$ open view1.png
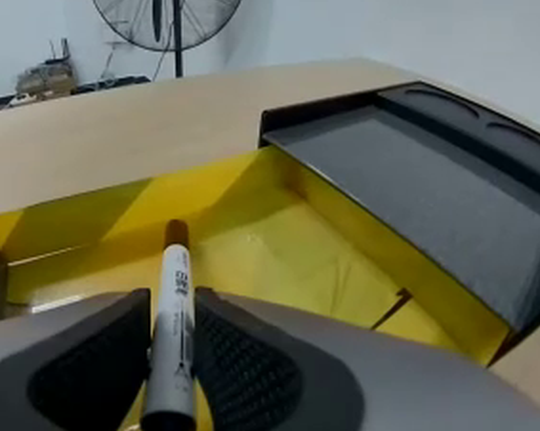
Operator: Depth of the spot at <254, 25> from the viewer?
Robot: 104.5 cm from the camera.
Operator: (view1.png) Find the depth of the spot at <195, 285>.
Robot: The spot at <195, 285> sits about 17.2 cm away.
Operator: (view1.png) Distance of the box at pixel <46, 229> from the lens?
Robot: Maybe 14.8 cm.
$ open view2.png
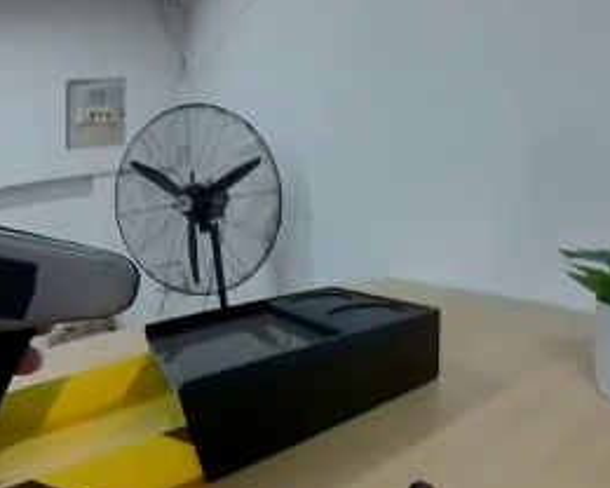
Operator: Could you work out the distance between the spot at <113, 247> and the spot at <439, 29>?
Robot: 269.7 cm
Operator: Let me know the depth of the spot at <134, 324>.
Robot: Looks like 283.0 cm.
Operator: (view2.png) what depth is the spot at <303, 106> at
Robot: Estimated at 134.6 cm.
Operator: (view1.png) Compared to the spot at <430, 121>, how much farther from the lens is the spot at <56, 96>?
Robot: Close to 159.0 cm.
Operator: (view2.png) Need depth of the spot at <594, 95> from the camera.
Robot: It's 49.9 cm away.
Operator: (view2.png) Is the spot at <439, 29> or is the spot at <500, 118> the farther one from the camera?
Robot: the spot at <439, 29>
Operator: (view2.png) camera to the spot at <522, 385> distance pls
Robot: I'd say 28.3 cm.
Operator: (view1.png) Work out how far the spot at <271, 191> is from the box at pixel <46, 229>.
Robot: Just about 17.2 cm.
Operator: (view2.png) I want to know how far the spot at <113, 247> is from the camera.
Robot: Roughly 277.2 cm from the viewpoint.
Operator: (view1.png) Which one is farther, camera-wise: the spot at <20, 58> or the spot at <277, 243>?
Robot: The spot at <20, 58>, it's more distant.
